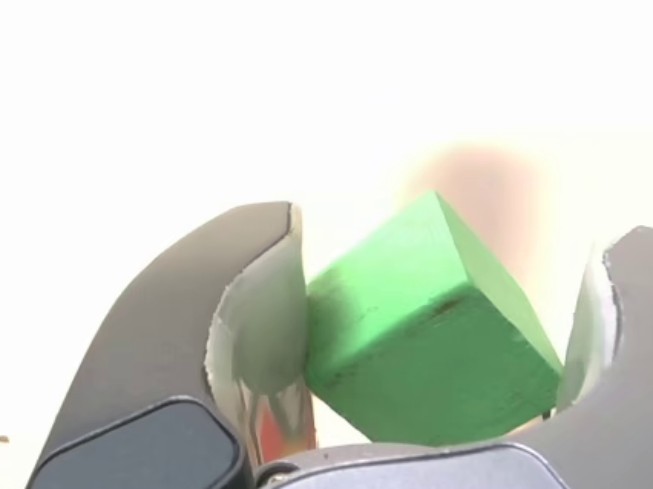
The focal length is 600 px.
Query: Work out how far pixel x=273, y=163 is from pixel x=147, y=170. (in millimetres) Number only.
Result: 59
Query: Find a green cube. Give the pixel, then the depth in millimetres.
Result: x=437, y=331, 107 mm
